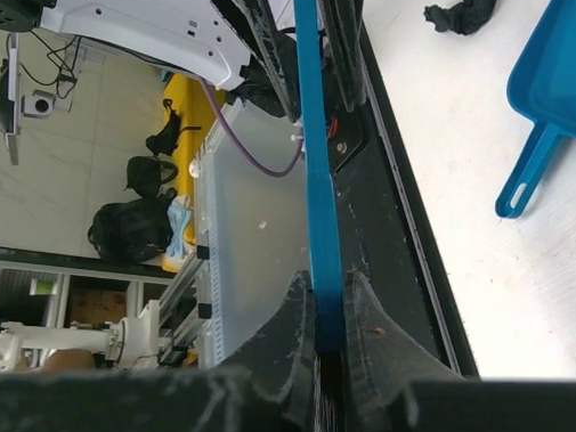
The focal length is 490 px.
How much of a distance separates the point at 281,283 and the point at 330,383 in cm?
59.1

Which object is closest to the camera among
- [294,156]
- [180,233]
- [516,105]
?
[516,105]

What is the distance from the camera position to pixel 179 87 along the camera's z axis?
121.43 inches

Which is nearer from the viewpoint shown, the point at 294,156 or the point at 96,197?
the point at 294,156

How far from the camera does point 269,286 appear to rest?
0.727m

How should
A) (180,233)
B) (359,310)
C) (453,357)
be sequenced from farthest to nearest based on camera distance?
1. (180,233)
2. (453,357)
3. (359,310)

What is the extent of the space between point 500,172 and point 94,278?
9.131 ft

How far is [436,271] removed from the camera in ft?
1.444

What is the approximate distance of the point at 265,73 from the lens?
55.8cm

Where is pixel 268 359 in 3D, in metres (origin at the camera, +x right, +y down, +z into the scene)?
(-0.003, 0.024, 0.084)

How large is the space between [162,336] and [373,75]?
799mm

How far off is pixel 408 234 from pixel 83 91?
2.980 metres

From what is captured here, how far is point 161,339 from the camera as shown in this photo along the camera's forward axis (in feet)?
3.659

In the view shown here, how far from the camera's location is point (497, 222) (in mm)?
383

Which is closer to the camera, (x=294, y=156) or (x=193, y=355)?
(x=294, y=156)

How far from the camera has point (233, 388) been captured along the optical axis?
3.4 cm

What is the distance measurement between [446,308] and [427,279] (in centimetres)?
3.9

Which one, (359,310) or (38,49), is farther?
(38,49)

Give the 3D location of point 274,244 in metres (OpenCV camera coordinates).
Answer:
(-0.020, 0.041, 0.734)

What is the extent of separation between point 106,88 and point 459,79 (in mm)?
3023

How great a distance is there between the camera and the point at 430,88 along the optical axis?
19.04 inches

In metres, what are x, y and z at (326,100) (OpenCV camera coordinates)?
(0.050, -0.149, 0.631)

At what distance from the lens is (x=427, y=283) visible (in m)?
0.450
